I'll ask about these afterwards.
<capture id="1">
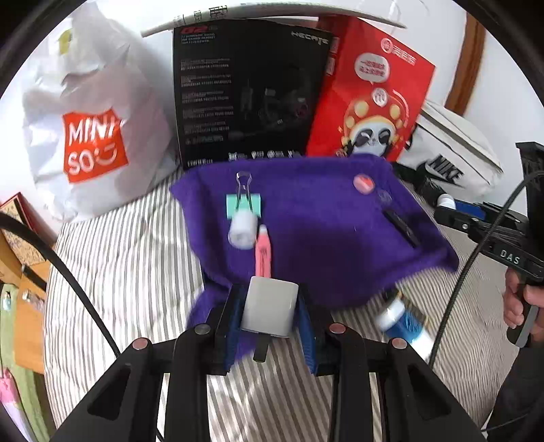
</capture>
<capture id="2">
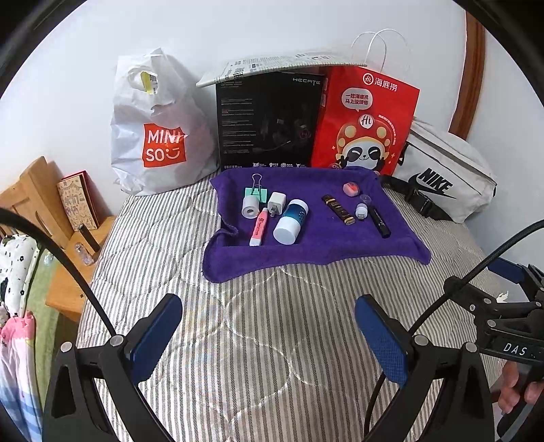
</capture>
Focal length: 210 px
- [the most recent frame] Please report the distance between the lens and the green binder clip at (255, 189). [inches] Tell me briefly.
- Approximately 15in.
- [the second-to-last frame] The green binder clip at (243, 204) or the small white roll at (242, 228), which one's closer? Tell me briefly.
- I'd say the small white roll.
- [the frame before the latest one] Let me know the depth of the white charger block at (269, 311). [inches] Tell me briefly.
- Roughly 4in.
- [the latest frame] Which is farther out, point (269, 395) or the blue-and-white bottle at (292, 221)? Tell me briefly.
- The blue-and-white bottle at (292, 221) is deeper.
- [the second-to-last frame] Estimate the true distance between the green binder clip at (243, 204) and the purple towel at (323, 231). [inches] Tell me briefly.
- About 4in.
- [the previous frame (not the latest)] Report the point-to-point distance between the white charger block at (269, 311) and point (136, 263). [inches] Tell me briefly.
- It comes to 7in.
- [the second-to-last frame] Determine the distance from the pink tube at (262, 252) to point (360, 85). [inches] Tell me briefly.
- Approximately 11in.
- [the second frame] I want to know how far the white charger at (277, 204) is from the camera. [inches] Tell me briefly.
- 14in.
